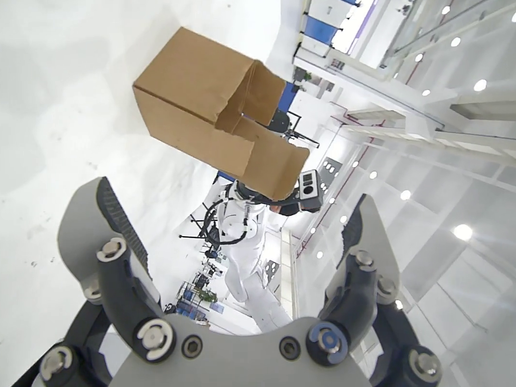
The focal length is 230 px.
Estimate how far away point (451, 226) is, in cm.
486.7
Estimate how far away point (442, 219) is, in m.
4.945
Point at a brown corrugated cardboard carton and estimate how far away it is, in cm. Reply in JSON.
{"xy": [199, 93], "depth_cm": 19.9}
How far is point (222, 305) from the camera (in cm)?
674.8
